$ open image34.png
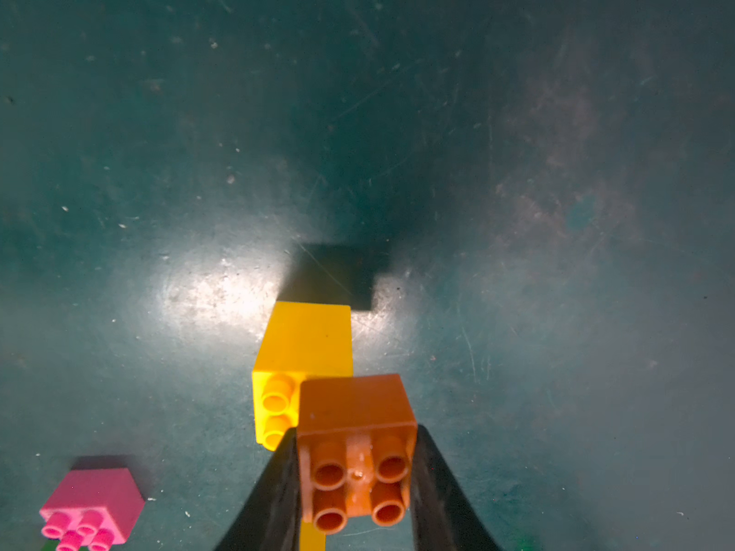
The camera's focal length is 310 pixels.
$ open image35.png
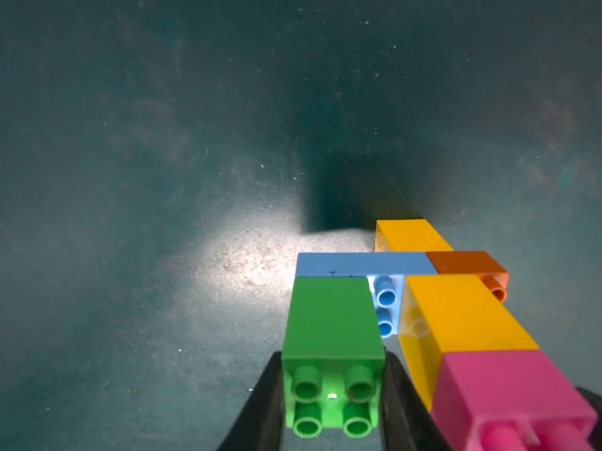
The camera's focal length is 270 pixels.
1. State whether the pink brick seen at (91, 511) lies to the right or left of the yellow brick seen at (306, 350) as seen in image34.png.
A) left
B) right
A
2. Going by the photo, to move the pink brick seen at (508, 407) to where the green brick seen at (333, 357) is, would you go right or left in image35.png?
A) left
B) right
A
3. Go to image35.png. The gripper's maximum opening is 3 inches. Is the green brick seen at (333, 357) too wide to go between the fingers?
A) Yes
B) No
B
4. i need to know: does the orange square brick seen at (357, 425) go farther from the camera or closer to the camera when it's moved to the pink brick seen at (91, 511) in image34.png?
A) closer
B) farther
B
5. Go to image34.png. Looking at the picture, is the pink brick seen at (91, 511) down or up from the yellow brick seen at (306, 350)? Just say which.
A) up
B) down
B
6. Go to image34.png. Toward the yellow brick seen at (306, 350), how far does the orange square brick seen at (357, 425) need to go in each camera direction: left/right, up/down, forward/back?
left 0.6 inches; up 0.4 inches; forward 1.2 inches
